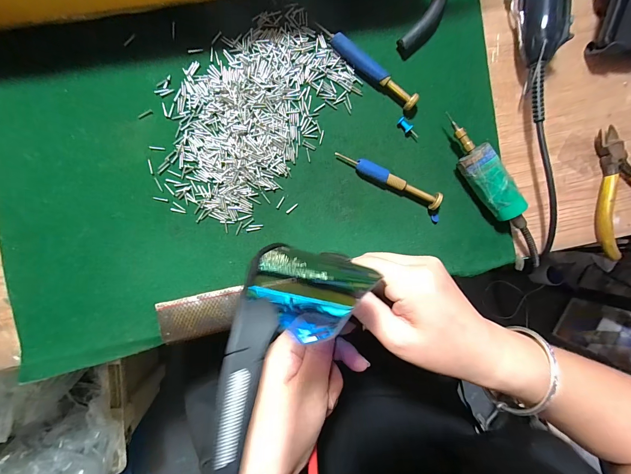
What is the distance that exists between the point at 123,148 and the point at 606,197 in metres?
0.430

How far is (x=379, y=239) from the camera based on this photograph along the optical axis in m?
0.263

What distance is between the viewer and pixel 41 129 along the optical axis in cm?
23.2

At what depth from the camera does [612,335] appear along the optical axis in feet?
3.313

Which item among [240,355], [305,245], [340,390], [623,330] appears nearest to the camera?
[240,355]

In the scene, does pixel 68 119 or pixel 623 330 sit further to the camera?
pixel 623 330

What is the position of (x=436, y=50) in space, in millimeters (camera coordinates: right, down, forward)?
(108, -166, 263)

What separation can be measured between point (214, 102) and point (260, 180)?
7.3cm

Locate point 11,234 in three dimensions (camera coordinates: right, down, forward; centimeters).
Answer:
(-23.8, -0.2, 23.1)

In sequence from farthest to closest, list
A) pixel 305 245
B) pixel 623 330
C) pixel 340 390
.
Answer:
pixel 623 330
pixel 305 245
pixel 340 390

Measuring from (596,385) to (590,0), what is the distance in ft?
1.110

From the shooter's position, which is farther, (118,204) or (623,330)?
(623,330)

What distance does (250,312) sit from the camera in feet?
0.334

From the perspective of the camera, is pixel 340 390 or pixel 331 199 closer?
pixel 340 390

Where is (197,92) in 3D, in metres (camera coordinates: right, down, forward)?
(-0.097, -0.118, 0.242)

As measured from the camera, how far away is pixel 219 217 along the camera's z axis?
0.810ft

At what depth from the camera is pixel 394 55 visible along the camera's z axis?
0.849ft

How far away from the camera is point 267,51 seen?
0.246 meters

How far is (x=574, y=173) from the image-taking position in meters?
0.280

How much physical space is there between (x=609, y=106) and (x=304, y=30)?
0.972 feet

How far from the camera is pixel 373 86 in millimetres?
256

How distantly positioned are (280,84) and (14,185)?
225 millimetres
